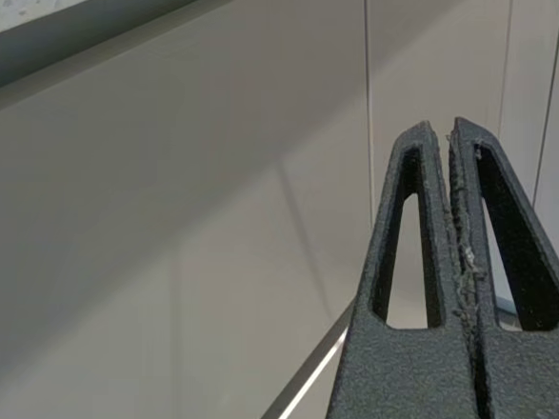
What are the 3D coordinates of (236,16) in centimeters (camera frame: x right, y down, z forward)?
(-2.4, -11.1, 35.6)

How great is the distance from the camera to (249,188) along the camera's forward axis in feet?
1.386

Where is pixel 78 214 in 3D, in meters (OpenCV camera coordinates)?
(-0.096, 0.002, 0.318)

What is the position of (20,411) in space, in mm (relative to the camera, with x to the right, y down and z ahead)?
(-123, 97, 328)

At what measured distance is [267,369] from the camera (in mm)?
521

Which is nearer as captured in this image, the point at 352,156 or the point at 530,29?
the point at 352,156

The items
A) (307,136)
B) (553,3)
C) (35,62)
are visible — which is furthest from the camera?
(553,3)

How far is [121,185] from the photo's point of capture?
0.333 metres

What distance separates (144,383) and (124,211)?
0.388 ft

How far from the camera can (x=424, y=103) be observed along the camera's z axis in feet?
1.945

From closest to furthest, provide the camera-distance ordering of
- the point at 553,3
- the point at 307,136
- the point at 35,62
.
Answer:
the point at 35,62, the point at 307,136, the point at 553,3

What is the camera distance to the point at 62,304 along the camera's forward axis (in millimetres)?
327

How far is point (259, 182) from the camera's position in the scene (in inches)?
16.85

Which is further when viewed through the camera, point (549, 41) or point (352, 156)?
point (549, 41)

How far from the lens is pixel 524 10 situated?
2.399 ft

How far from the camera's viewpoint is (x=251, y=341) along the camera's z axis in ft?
1.598

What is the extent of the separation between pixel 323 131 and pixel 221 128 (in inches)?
4.60

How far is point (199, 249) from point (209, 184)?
0.042m

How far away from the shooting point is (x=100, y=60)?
0.299m

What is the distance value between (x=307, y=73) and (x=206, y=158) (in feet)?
0.344

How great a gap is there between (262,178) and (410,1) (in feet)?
0.697

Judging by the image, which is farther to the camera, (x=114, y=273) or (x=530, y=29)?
(x=530, y=29)

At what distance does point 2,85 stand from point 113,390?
18.6cm
